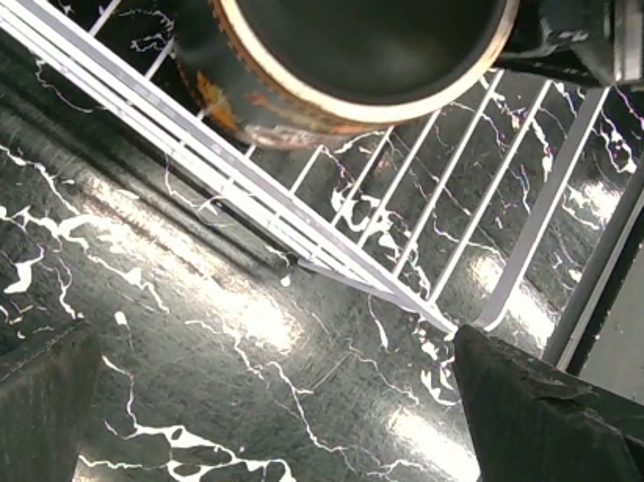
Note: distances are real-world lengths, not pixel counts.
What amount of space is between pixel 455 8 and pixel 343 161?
0.531 ft

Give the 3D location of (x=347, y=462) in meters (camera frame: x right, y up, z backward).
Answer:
(0.014, -0.129, -0.352)

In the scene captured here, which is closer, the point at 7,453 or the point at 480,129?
the point at 7,453

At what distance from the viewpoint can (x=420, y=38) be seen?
194mm

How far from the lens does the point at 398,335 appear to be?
0.37m

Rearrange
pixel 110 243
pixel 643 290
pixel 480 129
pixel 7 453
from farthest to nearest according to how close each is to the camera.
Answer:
1. pixel 643 290
2. pixel 480 129
3. pixel 110 243
4. pixel 7 453

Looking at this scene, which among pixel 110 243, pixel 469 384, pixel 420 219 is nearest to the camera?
pixel 469 384

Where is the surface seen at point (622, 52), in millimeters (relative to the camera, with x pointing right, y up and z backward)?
(83, 52, -174)

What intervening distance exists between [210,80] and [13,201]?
11.0cm

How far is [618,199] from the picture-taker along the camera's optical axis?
1.581ft

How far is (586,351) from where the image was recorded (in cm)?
46.1

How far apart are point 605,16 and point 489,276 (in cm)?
25.8

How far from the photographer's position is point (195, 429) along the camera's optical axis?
12.00 inches

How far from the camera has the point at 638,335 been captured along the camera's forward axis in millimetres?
488

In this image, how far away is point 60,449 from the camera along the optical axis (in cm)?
11.9

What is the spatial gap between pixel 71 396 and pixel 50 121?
184 millimetres

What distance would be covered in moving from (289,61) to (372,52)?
1.09 inches

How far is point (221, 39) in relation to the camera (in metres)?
0.19

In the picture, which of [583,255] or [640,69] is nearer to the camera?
[640,69]

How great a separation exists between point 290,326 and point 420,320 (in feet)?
0.30

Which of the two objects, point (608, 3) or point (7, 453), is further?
point (608, 3)

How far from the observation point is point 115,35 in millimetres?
286

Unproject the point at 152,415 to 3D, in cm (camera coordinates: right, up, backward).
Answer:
(-8.3, -8.6, -29.3)
